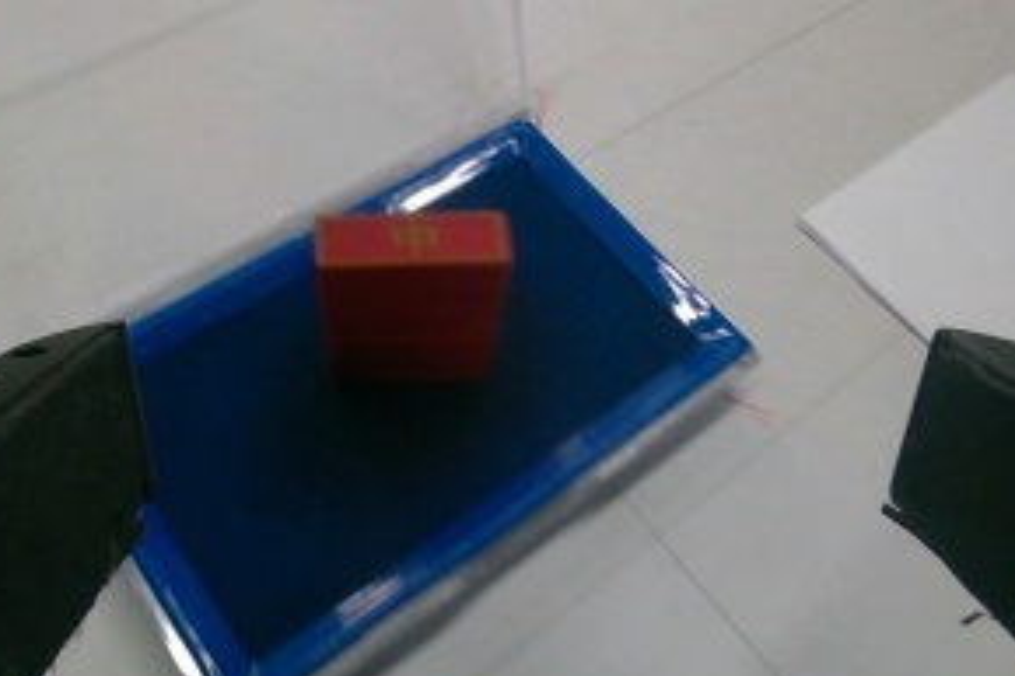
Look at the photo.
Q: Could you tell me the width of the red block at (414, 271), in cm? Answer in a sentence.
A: The real width of the red block at (414, 271) is roughly 3.3 cm.
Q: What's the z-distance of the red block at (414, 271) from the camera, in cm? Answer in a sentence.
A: In camera coordinates, the red block at (414, 271) has a depth of 13.0 cm.
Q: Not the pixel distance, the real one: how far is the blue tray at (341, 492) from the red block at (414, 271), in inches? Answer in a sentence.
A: Between the blue tray at (341, 492) and the red block at (414, 271), the distance is 1.9 in.
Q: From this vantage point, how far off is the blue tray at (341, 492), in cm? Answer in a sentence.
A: The distance between the lens and the blue tray at (341, 492) is 15.1 cm.
